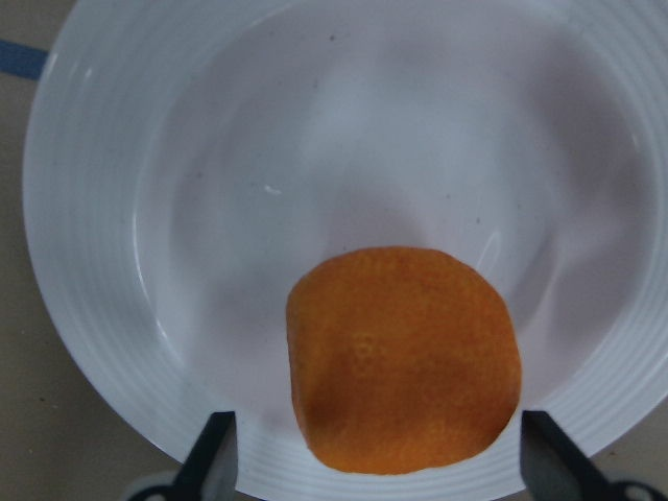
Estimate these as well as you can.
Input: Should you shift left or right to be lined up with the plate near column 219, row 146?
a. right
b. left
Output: b. left
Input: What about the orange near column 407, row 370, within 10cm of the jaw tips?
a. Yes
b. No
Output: a. Yes
